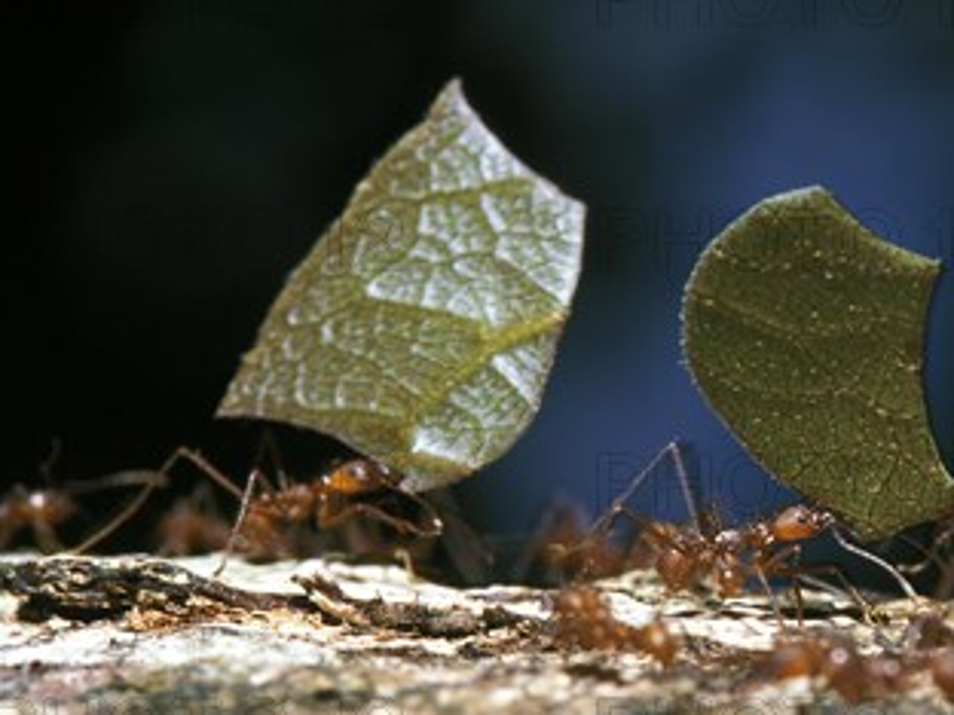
- The leafcutter ant at (298, 505) — how long is it?
- about 1.4 centimeters
- How far are the green leaf fragment at (423, 307) and the leafcutter ant at (298, 505) from each other?
- about 1.9 centimeters
- What is the longest measurement of the dark green leaf fragment at (820, 359)?
- about 1.1 centimeters
- How far away from the viewer does the leafcutter ant at (298, 505) sit?
- about 11.3 centimeters
- What's the z-distance of the dark green leaf fragment at (820, 359) from the camera?
- about 9.4 centimeters
- Find the distance between the green leaf fragment at (423, 307) and the camera.
- about 9.7 centimeters
- How much is the width of the dark green leaf fragment at (820, 359)?
- about 0.8 centimeters
- For my lab report, what is the width of the green leaf fragment at (423, 307)?
- about 1.1 centimeters
